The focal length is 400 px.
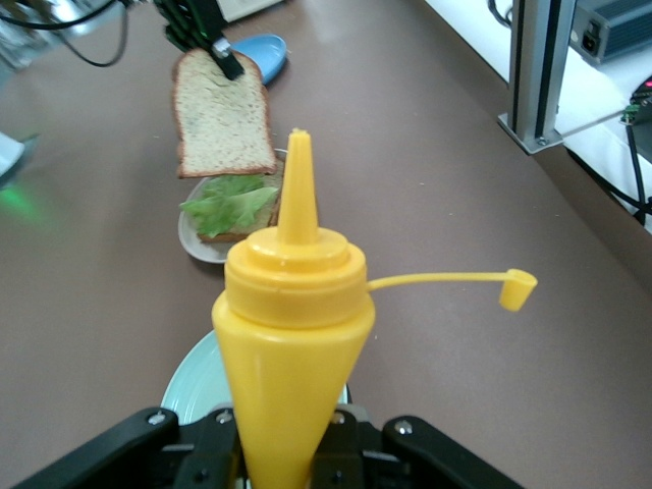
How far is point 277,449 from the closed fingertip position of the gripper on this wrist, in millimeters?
68

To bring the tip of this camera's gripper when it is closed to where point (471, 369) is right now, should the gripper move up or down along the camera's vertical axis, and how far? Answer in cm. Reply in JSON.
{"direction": "down", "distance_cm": 4.9}

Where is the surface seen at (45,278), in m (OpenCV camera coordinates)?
(-0.451, 0.052, 0.622)

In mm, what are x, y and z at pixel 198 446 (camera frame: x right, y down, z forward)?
(-33, 51, 100)

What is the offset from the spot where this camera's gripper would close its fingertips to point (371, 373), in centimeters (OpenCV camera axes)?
(5.1, 6.1, 20.9)

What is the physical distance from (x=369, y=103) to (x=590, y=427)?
49.8cm

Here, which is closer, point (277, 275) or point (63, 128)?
point (277, 275)

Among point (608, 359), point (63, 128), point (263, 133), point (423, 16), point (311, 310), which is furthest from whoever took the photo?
point (63, 128)

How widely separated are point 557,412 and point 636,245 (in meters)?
0.176

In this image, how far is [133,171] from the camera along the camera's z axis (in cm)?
72.1

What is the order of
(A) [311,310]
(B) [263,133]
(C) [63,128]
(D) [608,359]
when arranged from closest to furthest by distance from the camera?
(A) [311,310]
(D) [608,359]
(B) [263,133]
(C) [63,128]

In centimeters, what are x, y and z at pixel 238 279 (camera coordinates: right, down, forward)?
(-2.1, 0.8, 9.2)

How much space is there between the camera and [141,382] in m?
0.451

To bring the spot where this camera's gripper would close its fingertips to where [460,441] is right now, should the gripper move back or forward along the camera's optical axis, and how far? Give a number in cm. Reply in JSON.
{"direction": "forward", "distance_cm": 15.4}

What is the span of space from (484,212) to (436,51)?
34.3cm

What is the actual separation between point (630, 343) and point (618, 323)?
18 millimetres

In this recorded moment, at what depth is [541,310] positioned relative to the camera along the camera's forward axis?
35.5cm

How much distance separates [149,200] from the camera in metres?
0.654

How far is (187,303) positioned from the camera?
19.56 inches

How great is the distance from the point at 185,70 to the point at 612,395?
61.0 centimetres

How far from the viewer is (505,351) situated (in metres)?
0.346

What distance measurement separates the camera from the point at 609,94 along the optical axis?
18.86 inches

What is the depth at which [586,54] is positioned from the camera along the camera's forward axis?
523 millimetres

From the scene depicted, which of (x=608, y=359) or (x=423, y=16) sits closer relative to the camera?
(x=608, y=359)

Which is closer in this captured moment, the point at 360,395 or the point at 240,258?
the point at 240,258

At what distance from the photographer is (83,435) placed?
435 millimetres

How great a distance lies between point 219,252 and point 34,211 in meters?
0.497
